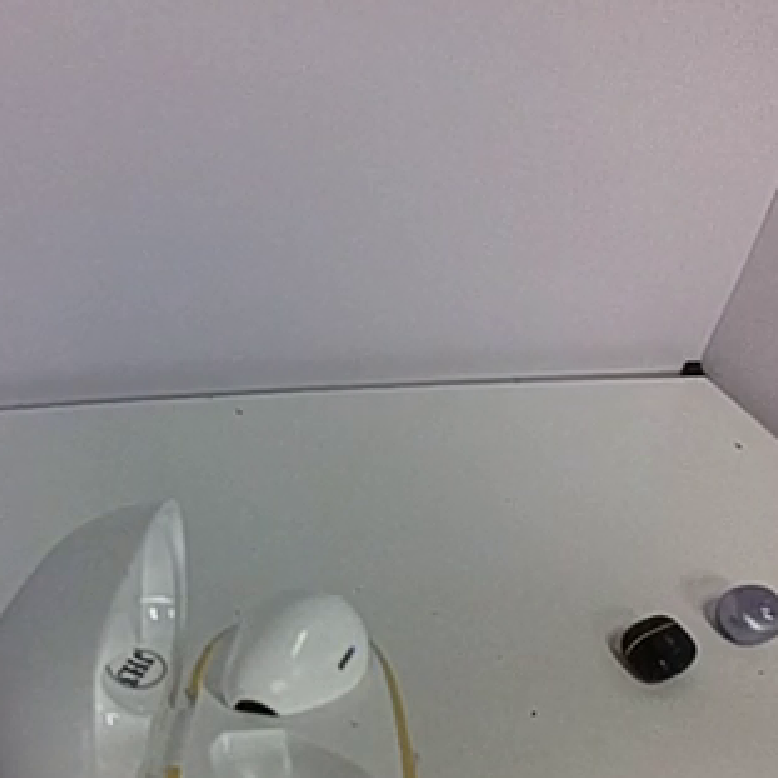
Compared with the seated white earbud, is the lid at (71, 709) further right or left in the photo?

Left.

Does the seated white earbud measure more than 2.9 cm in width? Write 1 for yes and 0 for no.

0

